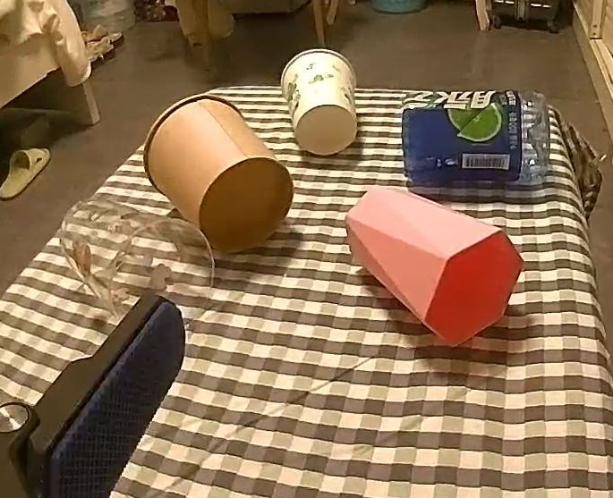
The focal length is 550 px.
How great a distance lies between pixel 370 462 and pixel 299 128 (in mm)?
292

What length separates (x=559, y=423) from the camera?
240 millimetres

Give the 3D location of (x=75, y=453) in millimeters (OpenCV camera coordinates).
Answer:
(-37, 33, 77)

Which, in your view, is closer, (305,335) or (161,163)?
(305,335)

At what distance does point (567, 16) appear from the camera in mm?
2092

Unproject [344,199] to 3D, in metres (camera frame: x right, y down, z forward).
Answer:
(0.029, -0.037, 0.418)

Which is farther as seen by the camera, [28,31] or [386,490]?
[28,31]

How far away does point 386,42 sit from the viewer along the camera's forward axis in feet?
6.88

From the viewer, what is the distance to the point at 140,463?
0.26m

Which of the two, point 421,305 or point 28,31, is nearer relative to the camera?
point 421,305

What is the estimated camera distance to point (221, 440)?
270 millimetres

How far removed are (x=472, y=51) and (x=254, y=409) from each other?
198.5 centimetres

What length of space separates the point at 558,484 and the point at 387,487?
0.08 m

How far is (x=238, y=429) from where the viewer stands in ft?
0.90

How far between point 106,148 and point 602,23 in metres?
1.74

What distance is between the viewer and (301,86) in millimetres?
464

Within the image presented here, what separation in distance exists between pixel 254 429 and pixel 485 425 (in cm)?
11.4

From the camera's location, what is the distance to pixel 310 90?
1.492 ft

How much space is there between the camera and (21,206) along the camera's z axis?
4.682ft

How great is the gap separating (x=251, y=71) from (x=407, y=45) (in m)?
0.64

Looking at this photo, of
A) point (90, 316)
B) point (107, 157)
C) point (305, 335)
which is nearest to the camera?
point (305, 335)

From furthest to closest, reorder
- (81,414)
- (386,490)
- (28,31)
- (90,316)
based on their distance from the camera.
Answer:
1. (28,31)
2. (90,316)
3. (386,490)
4. (81,414)

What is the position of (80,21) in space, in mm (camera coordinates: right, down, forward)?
(-1228, -1097, 2534)
